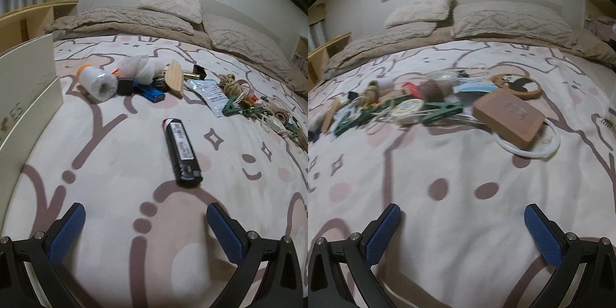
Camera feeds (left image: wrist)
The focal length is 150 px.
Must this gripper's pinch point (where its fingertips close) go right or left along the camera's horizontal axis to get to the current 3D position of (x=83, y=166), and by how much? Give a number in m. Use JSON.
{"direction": "left", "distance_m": 0.056}

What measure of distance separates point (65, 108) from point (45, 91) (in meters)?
0.046

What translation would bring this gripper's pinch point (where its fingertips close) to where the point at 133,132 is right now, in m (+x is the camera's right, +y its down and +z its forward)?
(-0.013, -0.066, 0.030)

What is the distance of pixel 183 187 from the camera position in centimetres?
12.5

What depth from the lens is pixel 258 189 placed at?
13.3 cm

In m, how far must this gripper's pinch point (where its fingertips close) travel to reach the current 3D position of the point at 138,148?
0.051

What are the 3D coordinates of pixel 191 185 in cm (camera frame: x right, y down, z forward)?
(3.4, 2.8, 12.7)

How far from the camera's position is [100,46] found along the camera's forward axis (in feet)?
1.259

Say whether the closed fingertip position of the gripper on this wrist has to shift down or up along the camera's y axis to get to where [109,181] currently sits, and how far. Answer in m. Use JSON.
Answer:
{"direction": "up", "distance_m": 0.019}

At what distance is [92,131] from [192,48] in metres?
0.549

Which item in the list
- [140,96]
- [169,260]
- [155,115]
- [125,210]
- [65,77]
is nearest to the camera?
[169,260]

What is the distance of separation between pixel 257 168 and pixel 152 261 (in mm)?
160

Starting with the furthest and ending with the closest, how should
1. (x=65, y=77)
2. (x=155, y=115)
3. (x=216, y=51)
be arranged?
(x=216, y=51), (x=65, y=77), (x=155, y=115)

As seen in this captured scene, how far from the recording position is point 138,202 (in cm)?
11.2

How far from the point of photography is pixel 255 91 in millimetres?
333

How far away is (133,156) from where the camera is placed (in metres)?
0.139

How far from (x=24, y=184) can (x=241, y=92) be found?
361 millimetres

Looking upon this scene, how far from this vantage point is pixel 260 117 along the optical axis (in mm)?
233

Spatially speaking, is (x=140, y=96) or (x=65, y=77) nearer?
(x=140, y=96)

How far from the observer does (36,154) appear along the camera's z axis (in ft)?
0.406

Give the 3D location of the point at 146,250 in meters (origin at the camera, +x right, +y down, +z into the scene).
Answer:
(-0.005, 0.070, 0.089)

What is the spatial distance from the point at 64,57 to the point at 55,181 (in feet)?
1.463

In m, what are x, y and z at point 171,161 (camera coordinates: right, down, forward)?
(0.017, 0.007, 0.141)

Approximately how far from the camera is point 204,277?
0.078 m

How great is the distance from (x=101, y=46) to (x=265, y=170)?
569 millimetres

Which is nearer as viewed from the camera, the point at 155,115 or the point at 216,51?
the point at 155,115
